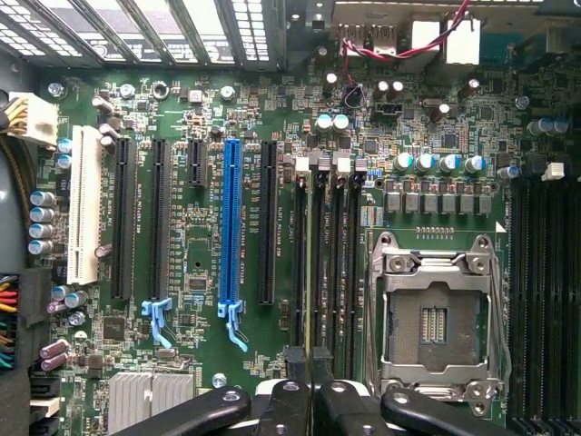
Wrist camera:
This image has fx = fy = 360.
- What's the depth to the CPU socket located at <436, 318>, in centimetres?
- 20.2 cm
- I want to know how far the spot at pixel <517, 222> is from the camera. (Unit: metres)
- 0.203 m
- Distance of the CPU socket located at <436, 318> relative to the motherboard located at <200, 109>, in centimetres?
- 18.1 cm
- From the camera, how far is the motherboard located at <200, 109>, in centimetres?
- 20.7 cm
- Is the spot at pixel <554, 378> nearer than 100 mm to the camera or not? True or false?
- false
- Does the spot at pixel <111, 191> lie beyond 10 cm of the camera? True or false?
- true
